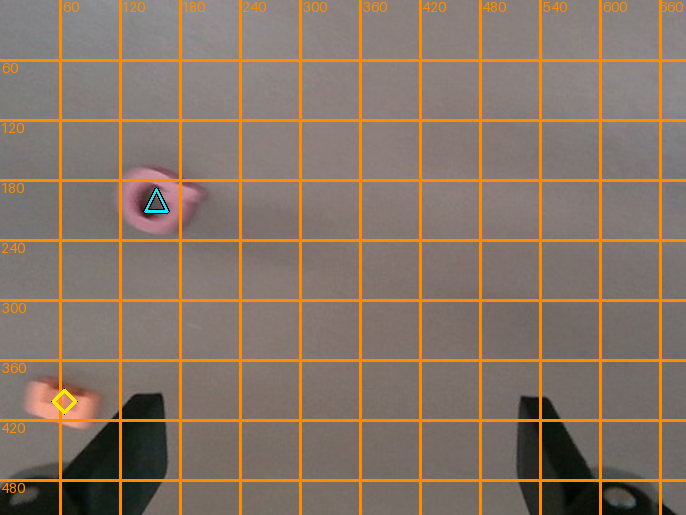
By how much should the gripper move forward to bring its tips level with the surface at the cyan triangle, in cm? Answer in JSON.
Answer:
{"value_cm": 14.4}
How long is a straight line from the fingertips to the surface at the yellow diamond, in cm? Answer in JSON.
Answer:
{"value_cm": 23.0}
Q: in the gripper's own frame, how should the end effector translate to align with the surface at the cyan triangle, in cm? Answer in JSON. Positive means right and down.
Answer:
{"right_cm": -10.3, "down_cm": -5.1}
